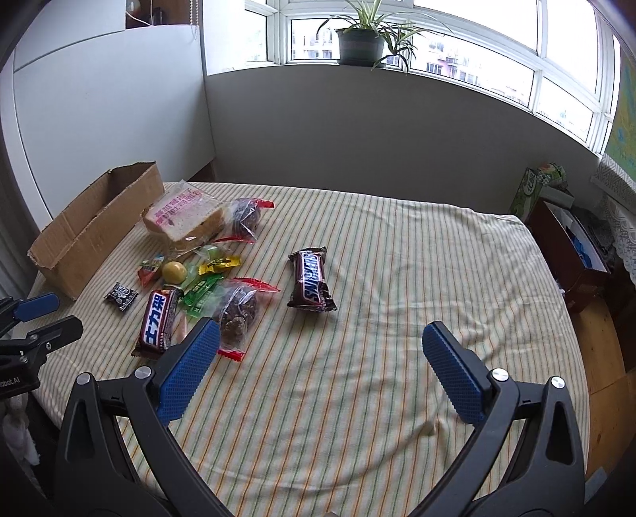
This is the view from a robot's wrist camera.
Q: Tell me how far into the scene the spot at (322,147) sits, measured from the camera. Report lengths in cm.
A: ~71.6 cm
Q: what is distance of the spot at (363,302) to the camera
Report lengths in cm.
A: ~22.0 cm
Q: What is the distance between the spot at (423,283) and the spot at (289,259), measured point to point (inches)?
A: ~5.6 in
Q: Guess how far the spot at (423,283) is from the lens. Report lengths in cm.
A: ~23.4 cm
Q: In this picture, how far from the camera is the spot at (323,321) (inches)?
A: ~8.1 in
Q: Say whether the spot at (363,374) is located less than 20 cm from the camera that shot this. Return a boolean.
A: true
